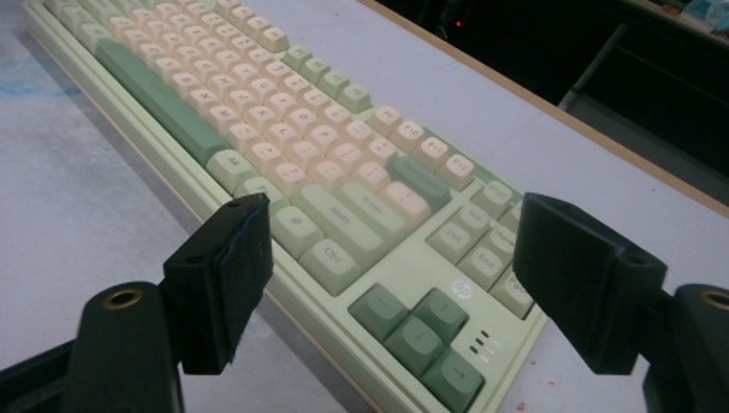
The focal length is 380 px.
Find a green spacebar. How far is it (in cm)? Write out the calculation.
Location: (176, 116)
Edges: (148, 110), (169, 89)
Size in pixels = √((169 - 148)² + (110 - 89)²) = 30 px
Real size ≈ 1.6 cm
Depth = focal length × real size / size in pixels = 380 × 1.6 / 30 = 20.3 cm
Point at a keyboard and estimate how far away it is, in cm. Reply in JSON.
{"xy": [250, 119], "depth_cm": 21.3}
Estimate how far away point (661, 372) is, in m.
0.064
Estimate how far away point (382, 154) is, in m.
0.214
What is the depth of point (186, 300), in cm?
6.7
